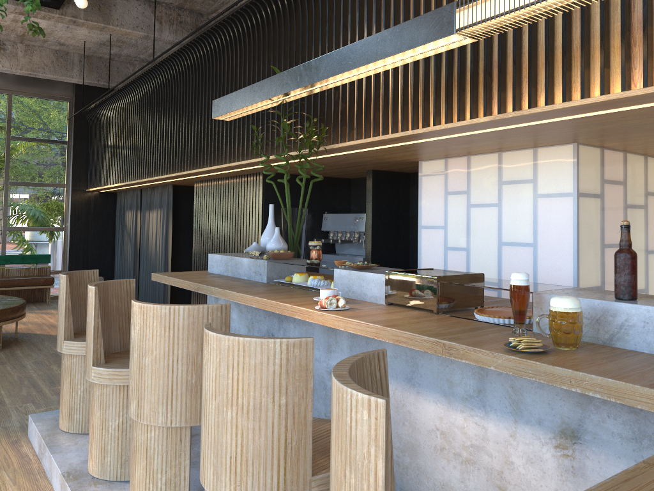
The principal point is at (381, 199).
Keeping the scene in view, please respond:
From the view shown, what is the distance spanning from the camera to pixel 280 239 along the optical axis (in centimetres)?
404

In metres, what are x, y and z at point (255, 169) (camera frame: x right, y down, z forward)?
(-1.34, -0.33, 6.08)

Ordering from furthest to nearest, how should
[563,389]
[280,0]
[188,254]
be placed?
[188,254]
[280,0]
[563,389]

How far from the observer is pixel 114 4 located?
7.38 metres

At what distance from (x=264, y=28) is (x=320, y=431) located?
422 centimetres

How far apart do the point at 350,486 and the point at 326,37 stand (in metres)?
3.83

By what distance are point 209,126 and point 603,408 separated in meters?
5.38

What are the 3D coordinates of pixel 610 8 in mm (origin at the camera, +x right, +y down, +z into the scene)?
(1080, -903, 2675)

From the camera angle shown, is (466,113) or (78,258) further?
(78,258)

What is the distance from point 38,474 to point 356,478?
9.98ft

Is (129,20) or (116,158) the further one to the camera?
(116,158)

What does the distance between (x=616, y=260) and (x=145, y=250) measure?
28.9 feet

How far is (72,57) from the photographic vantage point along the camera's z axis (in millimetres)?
10084

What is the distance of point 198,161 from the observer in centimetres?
645

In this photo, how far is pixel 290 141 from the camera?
16.1ft

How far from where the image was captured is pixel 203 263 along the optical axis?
7.55 metres

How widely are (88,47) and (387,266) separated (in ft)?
23.6

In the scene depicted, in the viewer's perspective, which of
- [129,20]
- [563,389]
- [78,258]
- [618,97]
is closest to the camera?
[563,389]

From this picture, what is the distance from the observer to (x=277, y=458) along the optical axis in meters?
1.63

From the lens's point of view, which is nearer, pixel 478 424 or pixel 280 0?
pixel 478 424

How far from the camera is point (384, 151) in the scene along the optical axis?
4.43 meters

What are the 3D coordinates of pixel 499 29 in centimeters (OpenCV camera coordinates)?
(52, -75, 250)

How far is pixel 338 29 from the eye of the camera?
4.39 metres
